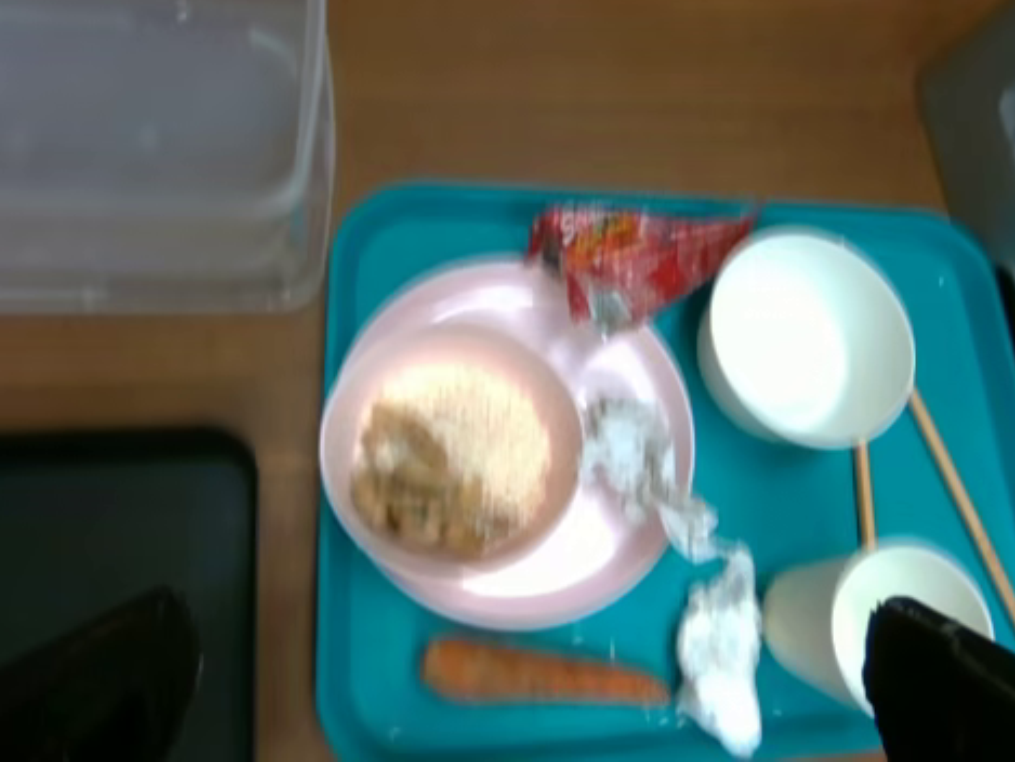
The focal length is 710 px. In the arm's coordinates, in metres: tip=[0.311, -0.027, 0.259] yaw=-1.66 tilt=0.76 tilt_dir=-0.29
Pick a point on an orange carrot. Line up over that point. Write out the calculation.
Orange carrot: at (477, 674)
Where the gripper would land: (429, 592)
Error right in the picture ≈ 0.023 m
Error up in the picture ≈ -0.034 m
Picture right, in the arm's axes = (cos(yaw), sin(yaw)) = (cos(-1.66), sin(-1.66)) = (-0.089, -0.996)
Picture up, in the arm's axes = (-sin(yaw), cos(yaw)) = (0.996, -0.089)
Move = error right × picture right + error up × picture up = 0.023 × (-0.089, -0.996) + (-0.034) × (0.996, -0.089) = (-0.036, -0.020) m
New position = tip + move = (0.311, -0.027) + (-0.036, -0.020) = (0.275, -0.047) m
Distance to move = √((-0.036)² + (-0.020)²) = 0.041 m
Already lined up (within 0.02 m)? 0.041 ≥ 0.02, so no
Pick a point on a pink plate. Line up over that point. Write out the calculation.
Pink plate: at (591, 559)
Where the gripper would land: (429, 592)
Error right in the picture ≈ 0.082 m
Error up in the picture ≈ 0.017 m
Picture right, in the arm's axes = (cos(yaw), sin(yaw)) = (cos(-1.66), sin(-1.66)) = (-0.089, -0.996)
Picture up, in the arm's axes = (-sin(yaw), cos(yaw)) = (0.996, -0.089)
Move = error right × picture right + error up × picture up = 0.082 × (-0.089, -0.996) + 0.017 × (0.996, -0.089) = (0.010, -0.083) m
New position = tip + move = (0.311, -0.027) + (0.010, -0.083) = (0.321, -0.110) m
Distance to move = √(0.010² + (-0.083)²) = 0.084 m
Already lined up (within 0.02 m)? 0.084 ≥ 0.02, so no
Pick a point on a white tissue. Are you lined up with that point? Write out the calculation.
White tissue: at (721, 622)
Where the gripper would land: (429, 592)
Error right in the picture ≈ 0.146 m
Error up in the picture ≈ -0.013 m
Picture right, in the arm's axes = (cos(yaw), sin(yaw)) = (cos(-1.66), sin(-1.66)) = (-0.089, -0.996)
Picture up, in the arm's axes = (-sin(yaw), cos(yaw)) = (0.996, -0.089)
Move = error right × picture right + error up × picture up = 0.146 × (-0.089, -0.996) + (-0.013) × (0.996, -0.089) = (-0.026, -0.144) m
New position = tip + move = (0.311, -0.027) + (-0.026, -0.144) = (0.285, -0.171) m
Distance to move = √((-0.026)² + (-0.144)²) = 0.146 m
Lined up (within 0.02 m)? 0.146 ≥ 0.02, so no
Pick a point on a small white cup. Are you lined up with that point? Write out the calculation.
Small white cup: at (823, 598)
Where the gripper would land: (429, 592)
Error right in the picture ≈ 0.169 m
Error up in the picture ≈ 0.000 m
Picture right, in the arm's axes = (cos(yaw), sin(yaw)) = (cos(-1.66), sin(-1.66)) = (-0.089, -0.996)
Picture up, in the arm's axes = (-sin(yaw), cos(yaw)) = (0.996, -0.089)
Move = error right × picture right + error up × picture up = 0.169 × (-0.089, -0.996) + 0.000 × (0.996, -0.089) = (-0.015, -0.168) m
New position = tip + move = (0.311, -0.027) + (-0.015, -0.168) = (0.296, -0.195) m
Distance to move = √((-0.015)² + (-0.168)²) = 0.169 m
Lined up (within 0.02 m)? 0.169 ≥ 0.02, so no
